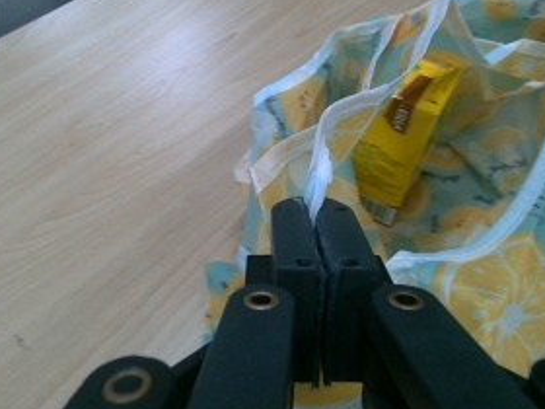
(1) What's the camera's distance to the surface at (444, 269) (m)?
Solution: About 0.134m.
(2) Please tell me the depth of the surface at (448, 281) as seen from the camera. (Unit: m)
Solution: Somewhere near 0.134m.
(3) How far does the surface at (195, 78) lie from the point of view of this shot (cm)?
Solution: About 39.6cm from the camera.
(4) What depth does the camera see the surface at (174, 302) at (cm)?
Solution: Somewhere near 27.1cm.
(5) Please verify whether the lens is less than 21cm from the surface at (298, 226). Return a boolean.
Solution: true
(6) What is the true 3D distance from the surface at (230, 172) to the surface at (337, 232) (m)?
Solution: About 0.246m apart.
